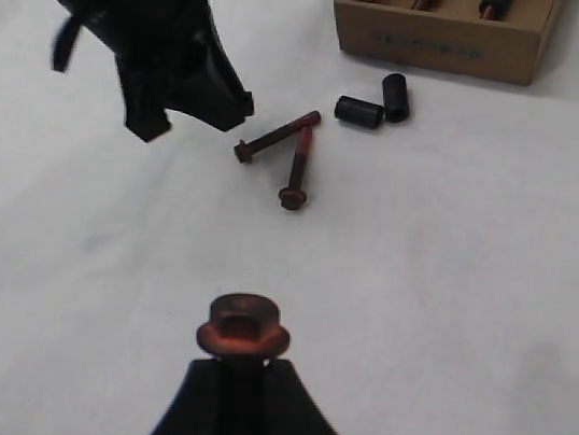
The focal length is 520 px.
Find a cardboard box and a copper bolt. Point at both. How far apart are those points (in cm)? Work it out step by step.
Cardboard box: pixel (448, 40), depth ≈ 36.8 cm
Copper bolt: pixel (242, 333), depth ≈ 10.4 cm
Offset in the image plane ≈ 21.2 cm
Depth offset = 36.8 - 10.4 = 26.4 cm
Distance = √(offset in the image plane² + depth offset²) = √(21.2² + 26.4²) = 33.9 cm
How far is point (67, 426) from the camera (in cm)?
34.7
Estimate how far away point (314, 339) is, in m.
0.32
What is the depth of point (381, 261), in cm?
33.2
